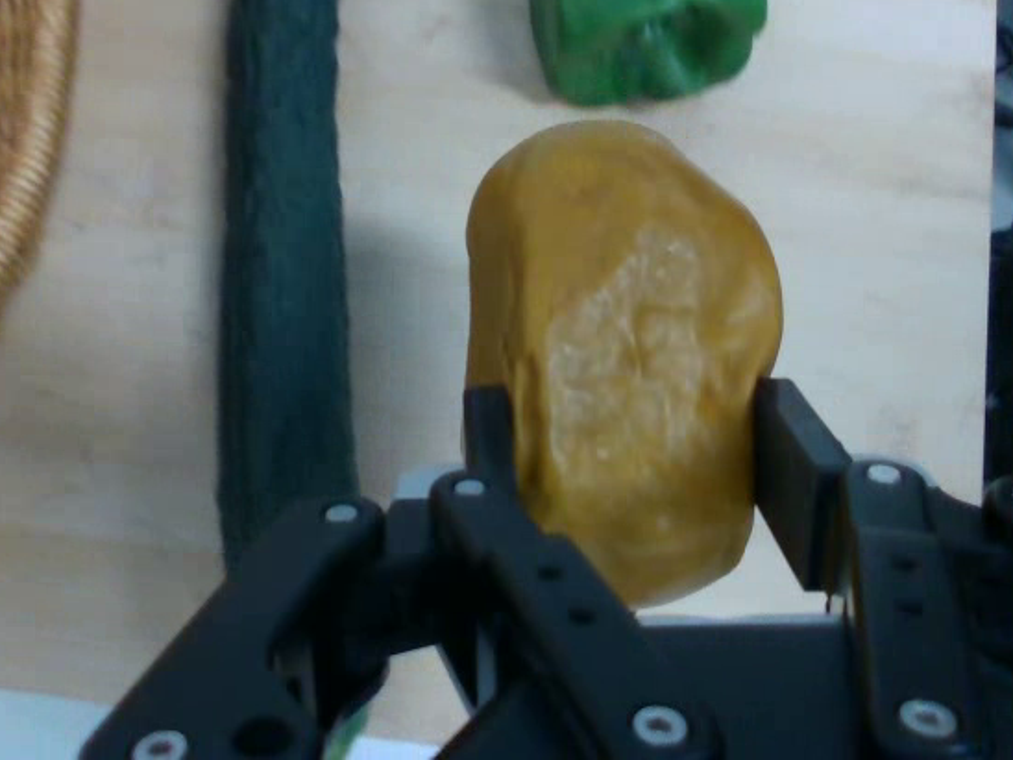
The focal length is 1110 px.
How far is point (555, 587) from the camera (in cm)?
11.4
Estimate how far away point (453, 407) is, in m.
0.34
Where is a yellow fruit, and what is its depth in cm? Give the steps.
Position in the image: (627, 293)
Endpoints: (468, 361), (771, 365)
Apparent size = √((771 - 468)² + (365 - 361)²) = 303 px
True size ≈ 5.3 cm
Depth = focal length × true size / apparent size = 1110 × 5.3 / 303 = 19.4 cm
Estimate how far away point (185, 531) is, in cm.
32.9
